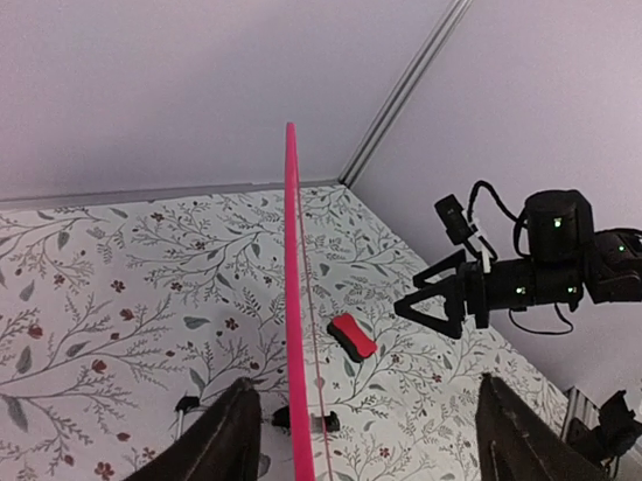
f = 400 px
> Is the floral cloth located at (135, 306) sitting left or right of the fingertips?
left
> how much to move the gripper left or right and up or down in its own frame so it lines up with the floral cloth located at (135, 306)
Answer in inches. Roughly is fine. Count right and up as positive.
(-10, -7)
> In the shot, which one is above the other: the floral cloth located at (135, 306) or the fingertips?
the floral cloth located at (135, 306)
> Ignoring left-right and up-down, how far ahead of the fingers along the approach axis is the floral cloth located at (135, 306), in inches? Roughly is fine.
9
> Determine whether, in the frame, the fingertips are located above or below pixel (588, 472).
above
